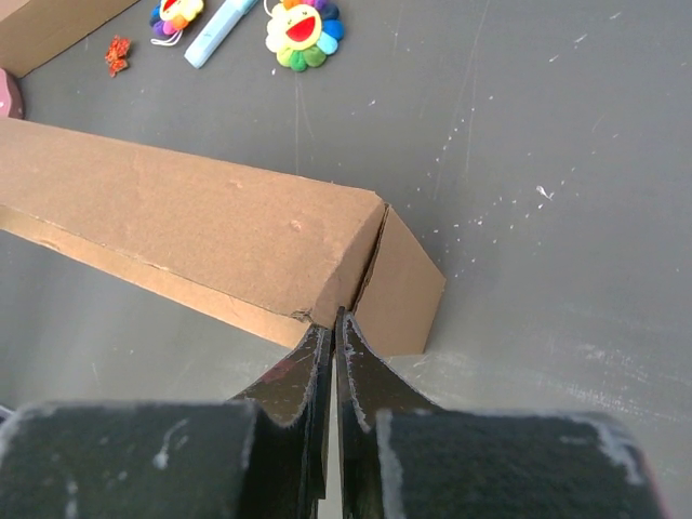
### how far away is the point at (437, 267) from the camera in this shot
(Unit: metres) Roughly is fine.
0.33

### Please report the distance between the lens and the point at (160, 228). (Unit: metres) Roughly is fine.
0.19

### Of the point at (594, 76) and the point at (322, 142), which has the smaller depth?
point at (594, 76)

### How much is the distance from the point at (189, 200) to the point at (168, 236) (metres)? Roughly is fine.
0.02

